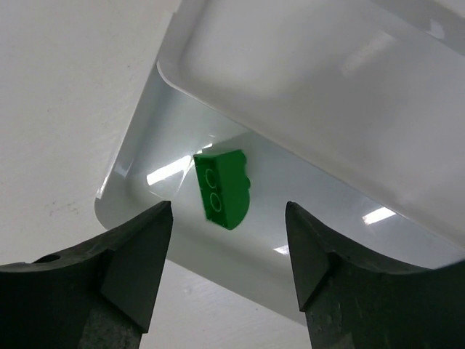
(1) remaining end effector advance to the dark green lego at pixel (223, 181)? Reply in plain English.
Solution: Along the tool axis, the dark green lego at pixel (223, 181) sits beyond the tool tip by 3.0 centimeters.
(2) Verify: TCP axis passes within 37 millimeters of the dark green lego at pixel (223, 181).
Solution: Yep.
